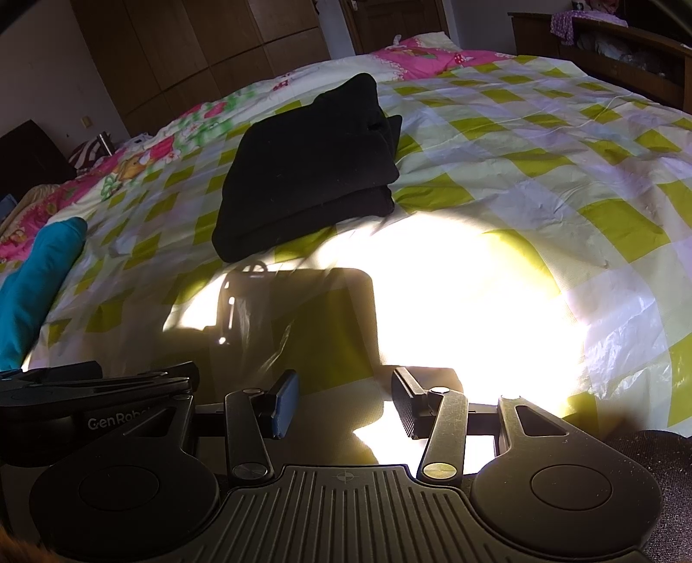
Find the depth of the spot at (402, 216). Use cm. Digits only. 23.3
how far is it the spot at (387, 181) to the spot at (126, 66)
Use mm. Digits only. 2704
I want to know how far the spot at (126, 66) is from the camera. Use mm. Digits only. 1515
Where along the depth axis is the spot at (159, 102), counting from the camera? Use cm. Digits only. 181.0
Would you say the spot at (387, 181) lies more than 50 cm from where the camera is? No
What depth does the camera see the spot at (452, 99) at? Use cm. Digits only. 38.7
